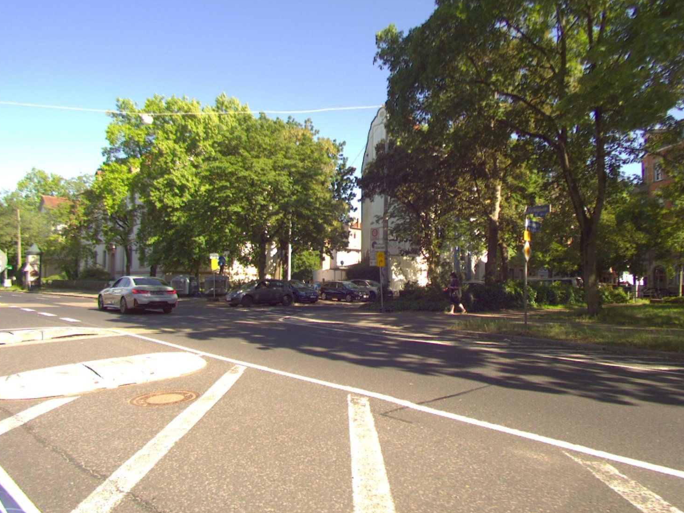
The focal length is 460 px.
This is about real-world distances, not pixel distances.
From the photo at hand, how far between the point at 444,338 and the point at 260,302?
553 inches

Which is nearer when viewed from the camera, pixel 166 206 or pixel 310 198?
pixel 310 198

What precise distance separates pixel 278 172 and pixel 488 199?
614 inches

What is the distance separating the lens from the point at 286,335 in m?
12.4

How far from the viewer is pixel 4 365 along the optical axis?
315 inches

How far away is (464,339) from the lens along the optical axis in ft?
41.0

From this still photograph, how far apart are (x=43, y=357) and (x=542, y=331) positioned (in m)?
11.4

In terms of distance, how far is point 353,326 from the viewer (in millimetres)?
15804

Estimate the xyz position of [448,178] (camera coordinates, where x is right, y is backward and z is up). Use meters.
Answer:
(4.22, -18.31, 3.01)

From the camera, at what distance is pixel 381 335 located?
13.0 metres

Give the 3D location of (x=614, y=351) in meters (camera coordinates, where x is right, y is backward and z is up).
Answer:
(6.13, -10.18, -2.08)

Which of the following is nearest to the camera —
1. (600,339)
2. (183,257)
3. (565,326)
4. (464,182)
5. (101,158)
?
(600,339)

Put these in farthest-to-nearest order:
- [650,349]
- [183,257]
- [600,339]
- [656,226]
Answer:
1. [183,257]
2. [656,226]
3. [600,339]
4. [650,349]

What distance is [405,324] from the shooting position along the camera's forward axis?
15.9 m

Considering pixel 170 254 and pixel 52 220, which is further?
pixel 52 220

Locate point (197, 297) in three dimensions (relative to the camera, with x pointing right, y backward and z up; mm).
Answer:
(-10575, -34506, -2942)

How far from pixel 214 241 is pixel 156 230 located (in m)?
11.5

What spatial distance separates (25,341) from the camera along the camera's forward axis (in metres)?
10.1

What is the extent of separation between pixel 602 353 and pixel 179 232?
31.9 meters

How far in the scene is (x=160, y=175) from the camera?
43790 mm

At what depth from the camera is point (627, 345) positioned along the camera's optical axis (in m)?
10.2

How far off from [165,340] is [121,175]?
35294mm

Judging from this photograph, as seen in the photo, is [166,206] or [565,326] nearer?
[565,326]
